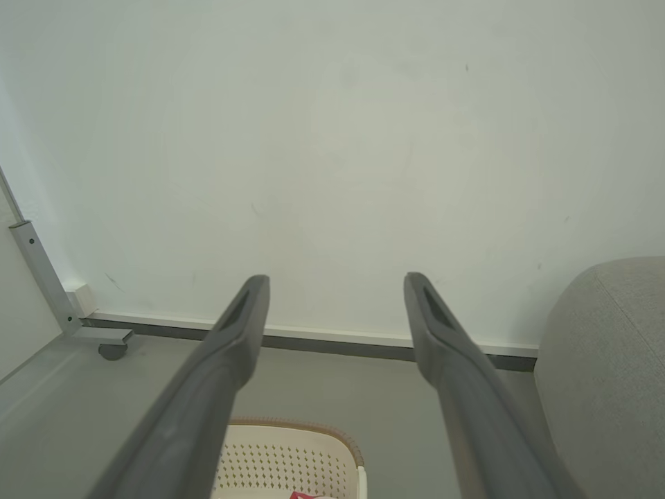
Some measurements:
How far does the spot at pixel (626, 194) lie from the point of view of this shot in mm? 506 mm
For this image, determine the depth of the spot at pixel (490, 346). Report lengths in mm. 664 mm
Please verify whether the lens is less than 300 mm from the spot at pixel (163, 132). no
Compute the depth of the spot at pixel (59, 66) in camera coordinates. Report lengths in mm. 695 mm
